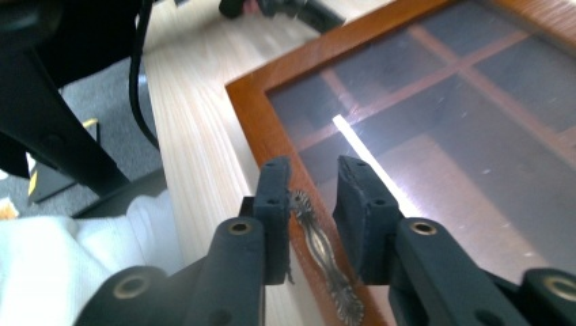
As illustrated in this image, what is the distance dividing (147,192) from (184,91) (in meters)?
0.201

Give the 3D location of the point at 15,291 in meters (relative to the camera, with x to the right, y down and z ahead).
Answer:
(-0.237, 0.112, 0.256)

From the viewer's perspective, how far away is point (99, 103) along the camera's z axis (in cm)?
158.6

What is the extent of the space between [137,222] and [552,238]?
36.2cm

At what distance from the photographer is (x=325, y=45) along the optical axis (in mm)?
205

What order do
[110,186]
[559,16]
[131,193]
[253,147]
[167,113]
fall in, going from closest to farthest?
[253,147] → [559,16] → [167,113] → [131,193] → [110,186]

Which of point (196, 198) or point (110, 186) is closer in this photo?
point (196, 198)

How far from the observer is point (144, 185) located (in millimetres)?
446

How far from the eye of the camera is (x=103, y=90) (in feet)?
5.379

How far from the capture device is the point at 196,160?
25.6 centimetres

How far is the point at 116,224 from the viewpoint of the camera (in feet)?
1.122

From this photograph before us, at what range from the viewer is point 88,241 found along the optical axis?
0.317 metres

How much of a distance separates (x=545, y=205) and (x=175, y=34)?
39.8 centimetres

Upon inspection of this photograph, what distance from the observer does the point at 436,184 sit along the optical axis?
182 mm

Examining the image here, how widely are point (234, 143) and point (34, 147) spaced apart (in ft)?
1.065

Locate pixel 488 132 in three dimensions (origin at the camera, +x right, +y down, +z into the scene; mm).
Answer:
(128, -19, 187)

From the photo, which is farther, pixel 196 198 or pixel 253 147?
pixel 196 198
